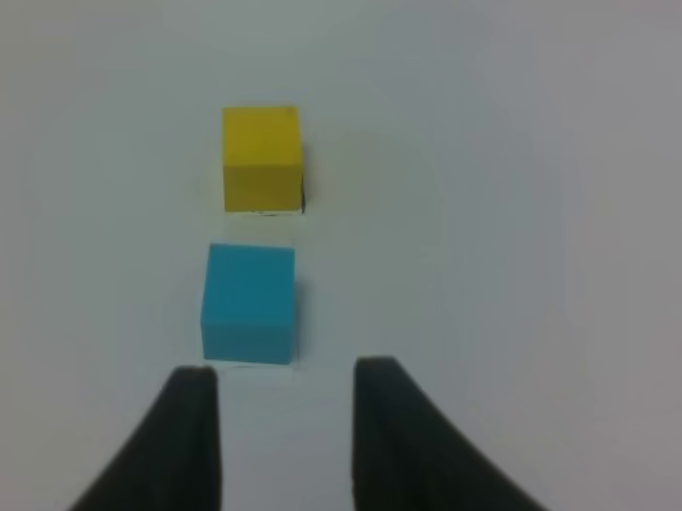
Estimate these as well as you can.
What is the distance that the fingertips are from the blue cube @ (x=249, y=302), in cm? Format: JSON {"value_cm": 24.8}
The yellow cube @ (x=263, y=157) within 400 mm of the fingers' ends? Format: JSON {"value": true}
